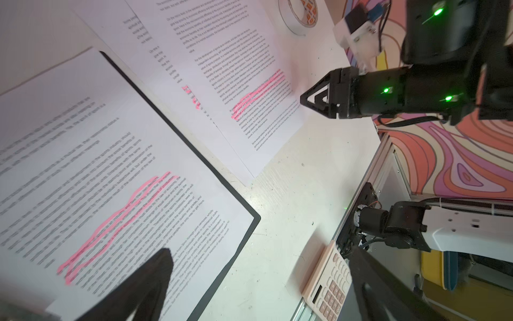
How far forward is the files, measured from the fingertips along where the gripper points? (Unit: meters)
Approx. 0.122 m.

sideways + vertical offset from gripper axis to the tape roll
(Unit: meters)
Right by 0.082 m; up by 0.162 m.

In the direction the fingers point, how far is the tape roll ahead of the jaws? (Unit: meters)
Approx. 0.370 m.

